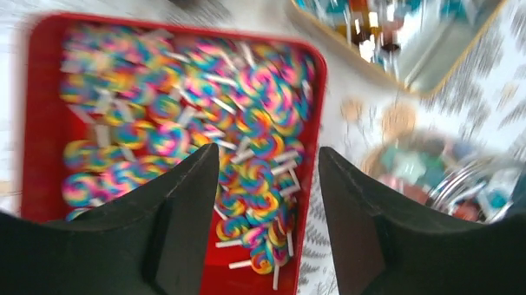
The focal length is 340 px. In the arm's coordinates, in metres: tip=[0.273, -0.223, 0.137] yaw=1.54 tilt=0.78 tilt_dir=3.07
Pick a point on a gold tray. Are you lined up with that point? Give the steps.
Gold tray: pixel (435, 43)
Where the gripper would land if lowered straight down: (263, 123)
Offset right in the picture ~ 0.133 m
Offset up in the picture ~ 0.061 m
Picture right, in the arm's axes = (cos(yaw), sin(yaw)) = (cos(1.54), sin(1.54)) = (0.031, 1.000)
Picture up, in the arm's axes = (-sin(yaw), cos(yaw)) = (-1.000, 0.031)
Move = offset right * picture right + offset up * picture up = 0.133 * (0.031, 1.000) + 0.061 * (-1.000, 0.031) = (-0.057, 0.135) m
New position = tip + move = (0.273, -0.223) + (-0.057, 0.135) = (0.216, -0.088) m
Length of the move = sqrt((-0.057)**2 + 0.135**2) = 0.147 m
Lined up (within 0.02 m)? 0.147 >= 0.02, so no
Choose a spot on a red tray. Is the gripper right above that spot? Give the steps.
Red tray: pixel (239, 291)
Where the gripper would land if lowered straight down: (263, 123)
Offset right in the picture ~ -0.017 m
Offset up in the picture ~ -0.127 m
Picture right, in the arm's axes = (cos(yaw), sin(yaw)) = (cos(1.54), sin(1.54)) = (0.031, 1.000)
Picture up, in the arm's axes = (-sin(yaw), cos(yaw)) = (-1.000, 0.031)
Move = offset right * picture right + offset up * picture up = -0.017 * (0.031, 1.000) + (-0.127) * (-1.000, 0.031) = (0.126, -0.021) m
New position = tip + move = (0.273, -0.223) + (0.126, -0.021) = (0.399, -0.244) m
Length of the move = sqrt(0.126**2 + (-0.021)**2) = 0.128 m
Lined up (within 0.02 m)? 0.128 >= 0.02, so no
